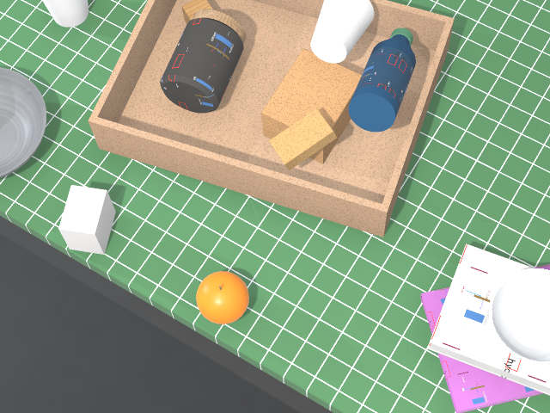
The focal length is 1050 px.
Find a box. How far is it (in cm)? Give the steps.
Pixel: (310, 94)
Edge pixels: (278, 88), (348, 122)
Span in the image = sqrt((348 - 278)**2 + (122 - 88)**2) = 78 px
True span ~ 10.6 cm
Depth = focal length * true span / span in the image = 1050 * 10.6 / 78 = 142.7 cm
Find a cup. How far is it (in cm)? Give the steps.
Pixel: (340, 27)
Edge pixels: (318, 21), (361, 35)
Span in the image = sqrt((361 - 318)**2 + (35 - 21)**2) = 45 px
True span ~ 6.0 cm
Depth = focal length * true span / span in the image = 1050 * 6.0 / 45 = 140.0 cm
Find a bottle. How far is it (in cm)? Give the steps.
Pixel: (383, 83)
Edge pixels: (363, 70), (406, 87)
Span in the image = sqrt((406 - 363)**2 + (87 - 70)**2) = 46 px
True span ~ 5.8 cm
Depth = focal length * true span / span in the image = 1050 * 5.8 / 46 = 132.4 cm
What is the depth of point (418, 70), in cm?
145.0
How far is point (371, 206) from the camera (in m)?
1.28
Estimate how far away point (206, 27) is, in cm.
139.2
